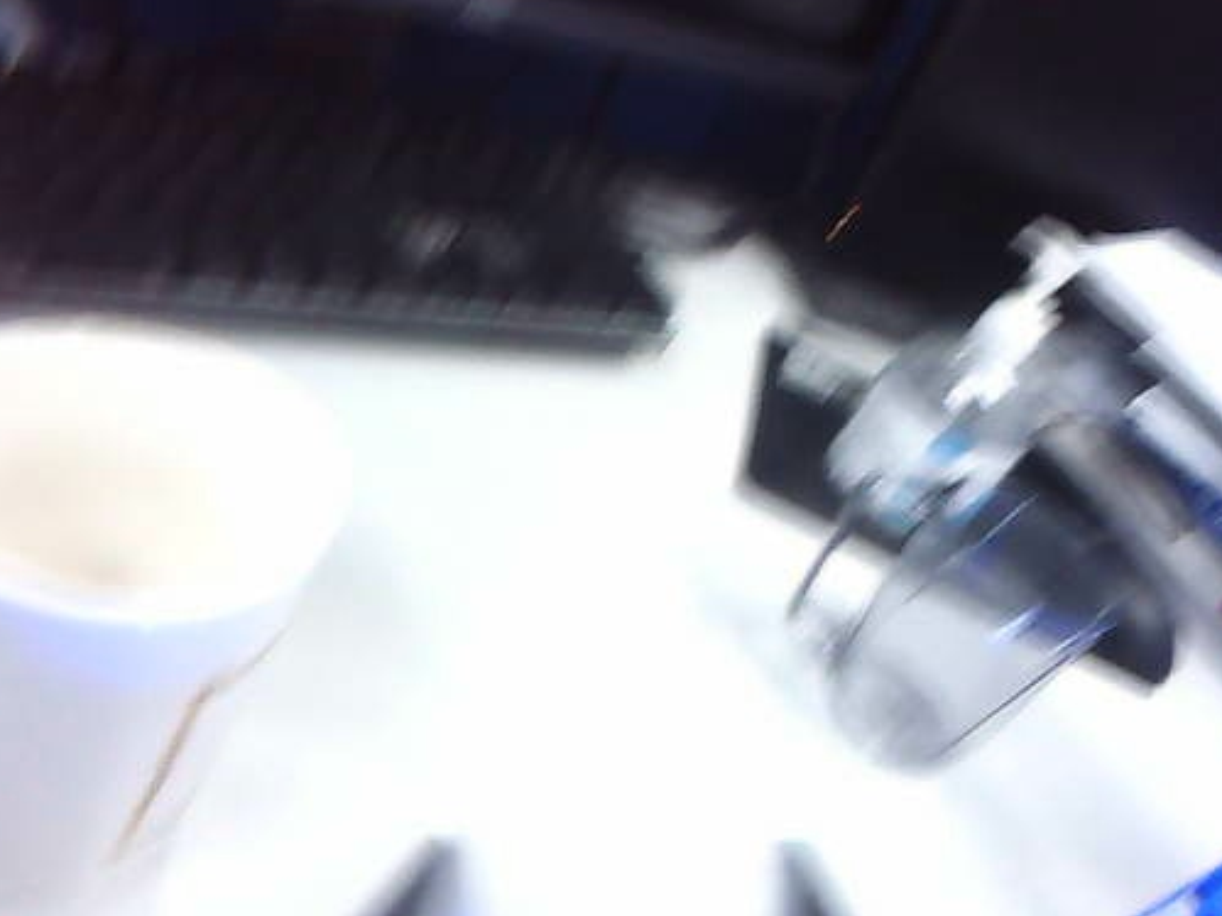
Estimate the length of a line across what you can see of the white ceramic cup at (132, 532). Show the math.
True size ≈ 12.0 cm
Edge pixels: (132, 339), (132, 848)
Size in pixels = 848 - 339 = 509 px
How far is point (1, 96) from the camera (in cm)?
44.8
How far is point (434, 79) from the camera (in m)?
0.674
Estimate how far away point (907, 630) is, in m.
0.405
